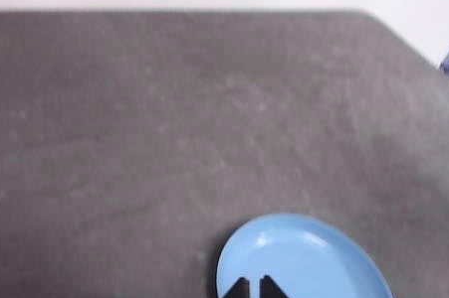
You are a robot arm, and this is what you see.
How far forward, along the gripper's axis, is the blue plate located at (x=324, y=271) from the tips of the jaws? 348 mm.
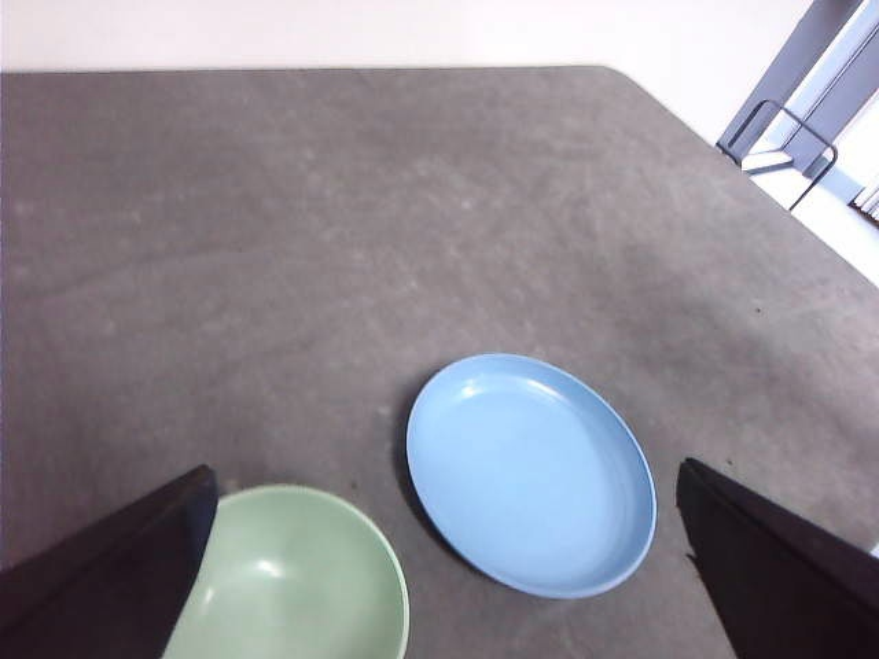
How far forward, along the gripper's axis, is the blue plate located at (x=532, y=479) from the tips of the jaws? 305 mm.
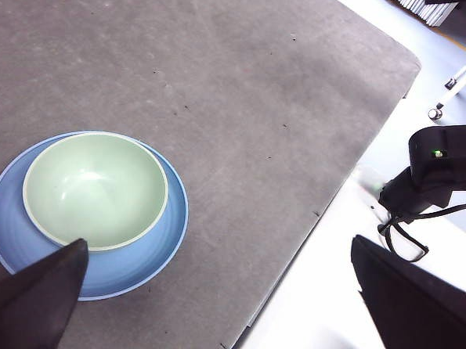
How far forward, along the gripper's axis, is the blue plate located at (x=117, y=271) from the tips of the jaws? 203 mm.
